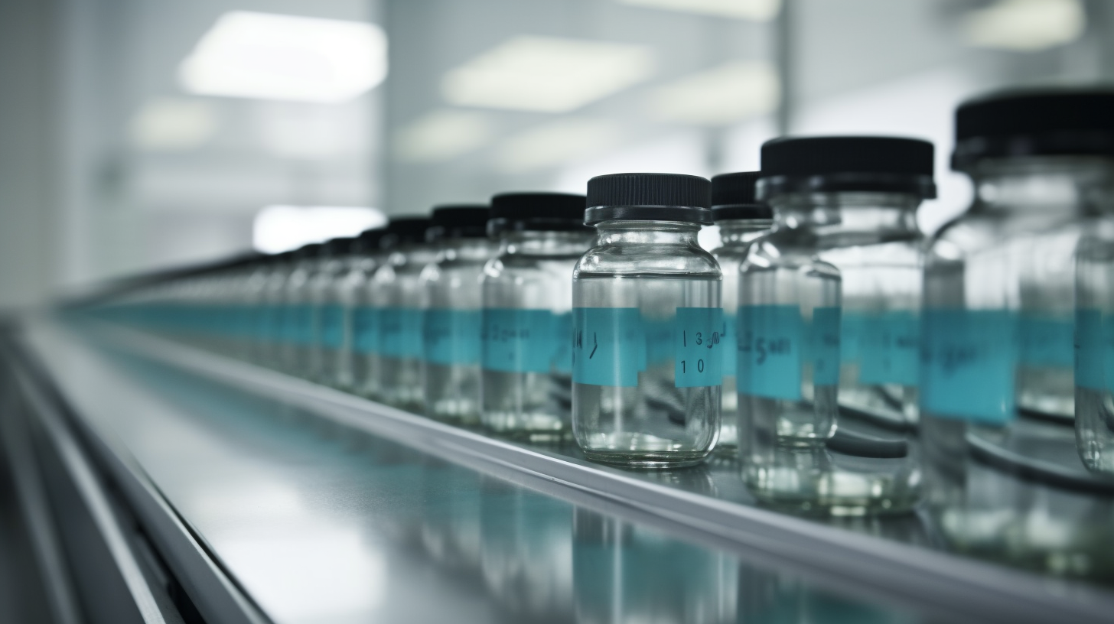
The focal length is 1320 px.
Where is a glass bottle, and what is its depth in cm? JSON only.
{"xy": [845, 331], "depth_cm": 29.9}
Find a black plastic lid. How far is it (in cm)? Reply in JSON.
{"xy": [847, 165], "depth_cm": 28.4}
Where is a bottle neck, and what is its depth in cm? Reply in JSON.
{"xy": [845, 217], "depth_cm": 29.7}
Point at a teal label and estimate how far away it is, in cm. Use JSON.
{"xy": [968, 365], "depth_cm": 25.9}
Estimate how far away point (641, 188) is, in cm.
34.8
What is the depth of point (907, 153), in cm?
28.6
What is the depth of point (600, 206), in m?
0.356
